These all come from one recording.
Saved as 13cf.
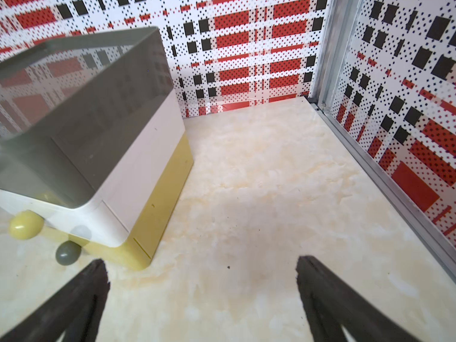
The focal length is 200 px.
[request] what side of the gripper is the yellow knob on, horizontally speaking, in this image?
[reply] left
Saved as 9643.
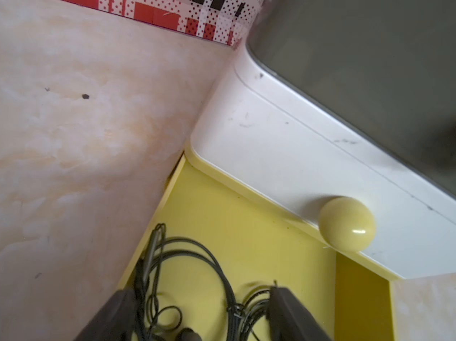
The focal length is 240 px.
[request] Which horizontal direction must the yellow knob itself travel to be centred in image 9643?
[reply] left
